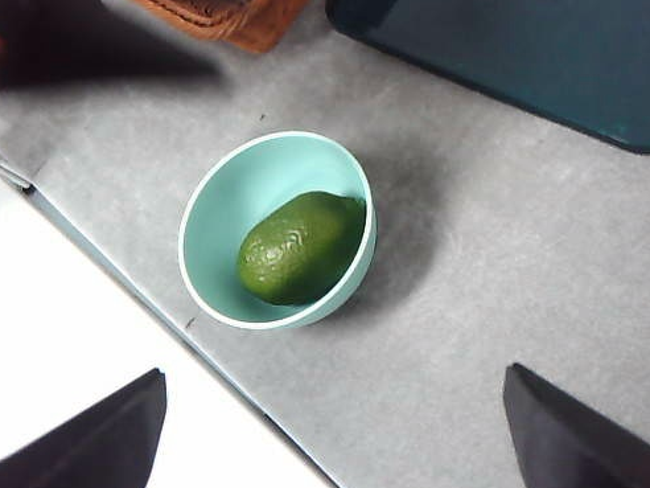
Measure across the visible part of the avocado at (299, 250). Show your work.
True size ≈ 8.0 cm
Edges: (255, 295), (353, 197)
Size in pixels = sqrt((353 - 255)^2 + (295 - 197)^2) = 139 px
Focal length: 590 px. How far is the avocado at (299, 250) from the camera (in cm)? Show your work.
Depth = focal length * true size / size in pixels = 590 * 8.0 / 139 = 34.0 cm
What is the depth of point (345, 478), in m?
0.322
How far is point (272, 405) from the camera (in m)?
0.353
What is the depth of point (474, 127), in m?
0.371
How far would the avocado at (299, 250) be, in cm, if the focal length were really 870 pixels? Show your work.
Depth = focal length * true size / size in pixels = 870 * 8.0 / 139 = 50.1 cm
